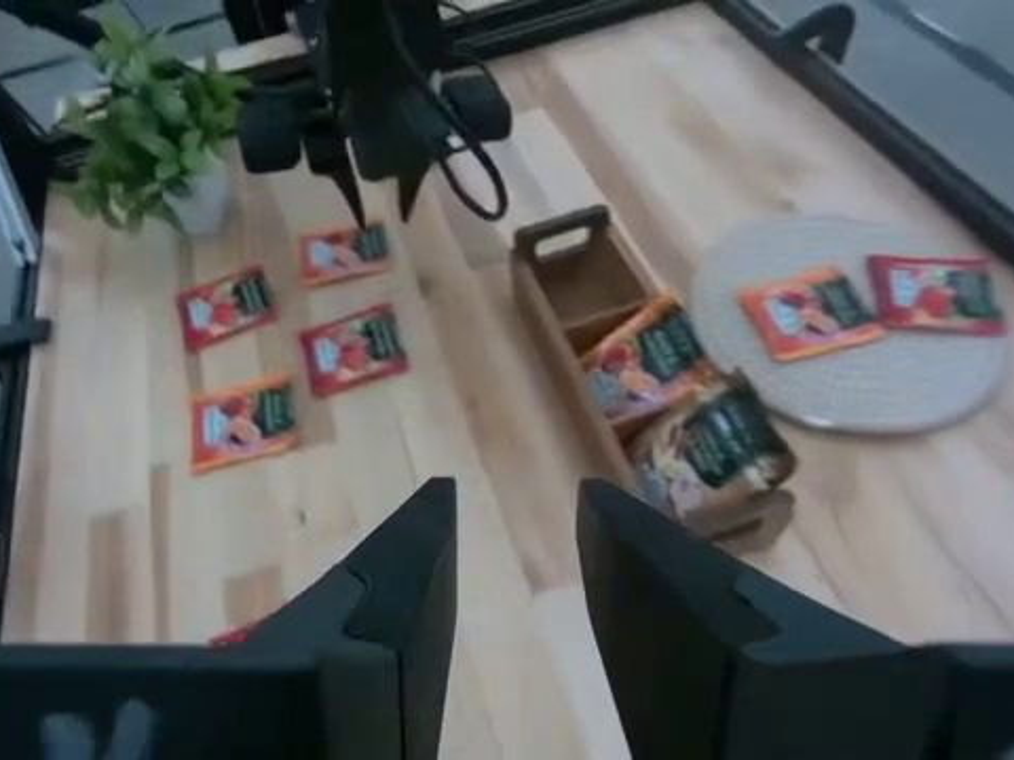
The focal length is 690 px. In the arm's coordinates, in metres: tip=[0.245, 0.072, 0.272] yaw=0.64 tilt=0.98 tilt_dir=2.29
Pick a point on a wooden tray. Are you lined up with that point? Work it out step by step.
Wooden tray: at (584, 288)
Spot straight below the gripper: (541, 750)
Gap right in the image ≈ 0.052 m
Gap up in the image ≈ 0.308 m
Image right, in the arm's axes = (cos(yaw), sin(yaw)) = (cos(0.64), sin(0.64)) = (0.802, 0.597)
Image up, in the arm's axes = (-sin(yaw), cos(yaw)) = (-0.597, 0.802)
Move = gap right * image right + gap up * image up = 0.052 * (0.802, 0.597) + 0.308 * (-0.597, 0.802) = (-0.142, 0.278) m
Target = tip + move = (0.245, 0.072) + (-0.142, 0.278) = (0.103, 0.350) m
Length of the move = sqrt((-0.142)^2 + 0.278^2) = 0.312 m
Lined up (within 0.02 m)? 0.312 >= 0.02, so no
